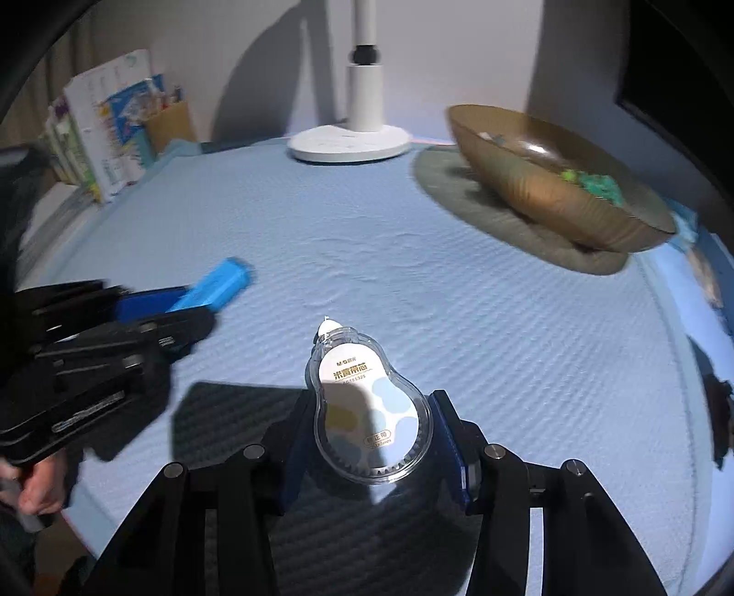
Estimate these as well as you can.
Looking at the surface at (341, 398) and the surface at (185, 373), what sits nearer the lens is the surface at (341, 398).
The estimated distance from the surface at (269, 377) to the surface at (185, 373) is 5 cm.
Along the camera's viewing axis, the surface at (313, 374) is 12 cm out.
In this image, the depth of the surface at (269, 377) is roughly 13 cm.
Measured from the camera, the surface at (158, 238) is 21 cm away.
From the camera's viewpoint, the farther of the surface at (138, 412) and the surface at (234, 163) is the surface at (234, 163).
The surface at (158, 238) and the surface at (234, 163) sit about 16 cm from each other.
